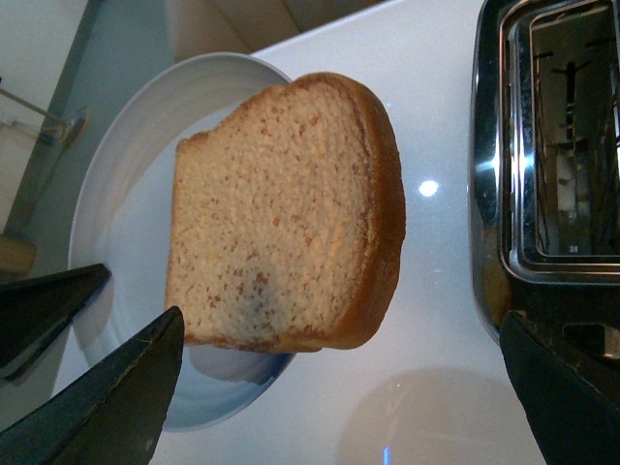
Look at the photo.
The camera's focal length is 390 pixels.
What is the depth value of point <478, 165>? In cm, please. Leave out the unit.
21.6
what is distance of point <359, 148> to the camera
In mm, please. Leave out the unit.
128
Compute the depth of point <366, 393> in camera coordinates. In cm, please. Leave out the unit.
39.8
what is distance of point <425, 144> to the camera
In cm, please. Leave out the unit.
44.6
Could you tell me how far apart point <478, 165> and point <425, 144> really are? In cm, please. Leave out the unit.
24.3
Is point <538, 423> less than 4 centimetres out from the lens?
No
